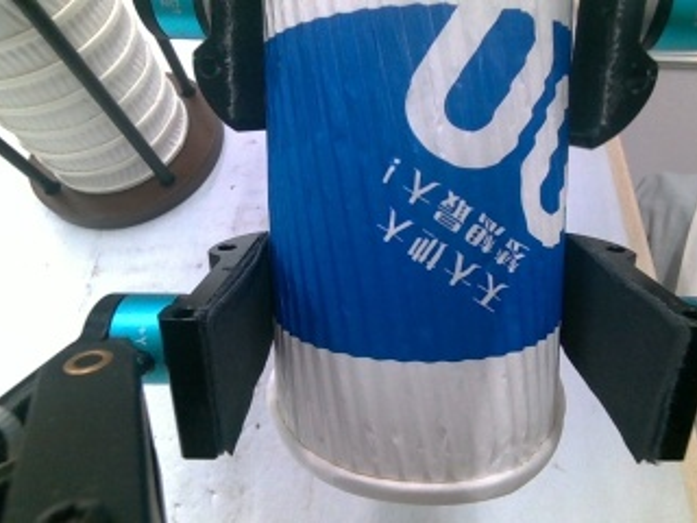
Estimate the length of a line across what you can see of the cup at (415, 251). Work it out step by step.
Physical span ≈ 5.0 cm
Edge pixels: (273, 251), (563, 251)
Span in the image = 563 - 273 = 290 px
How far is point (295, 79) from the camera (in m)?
0.073
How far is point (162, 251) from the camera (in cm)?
23.9
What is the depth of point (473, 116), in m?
0.068
